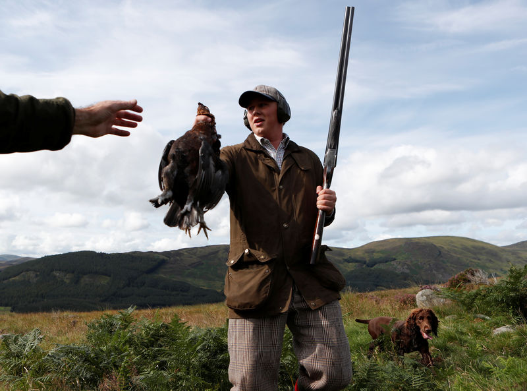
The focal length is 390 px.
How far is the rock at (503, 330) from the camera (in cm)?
664.8
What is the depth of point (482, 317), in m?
7.912
